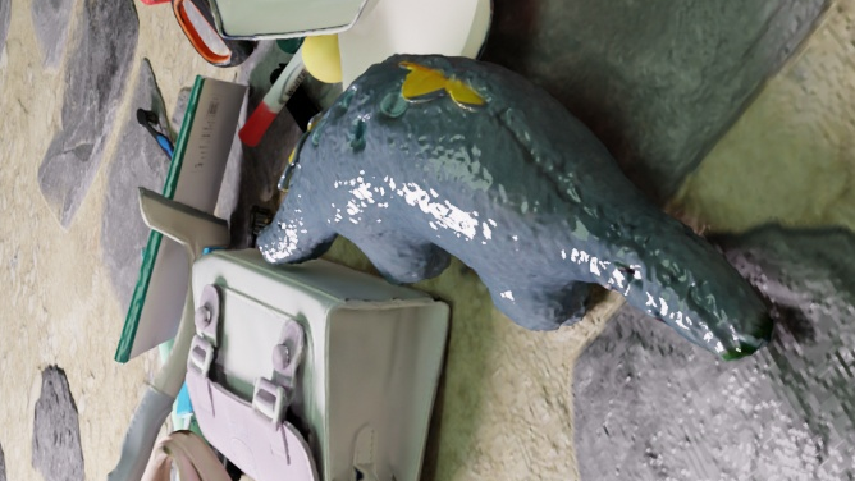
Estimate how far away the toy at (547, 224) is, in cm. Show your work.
Endpoints: (284, 182), (769, 305)
Actual size ≈ 24.8 cm
Apparent size = √((769 - 284)² + (305 - 182)²) = 500 px
Focal length ≈ 1170 px
Depth = focal length · actual size / apparent size = 1170 · 24.8 / 500 = 58.0 cm
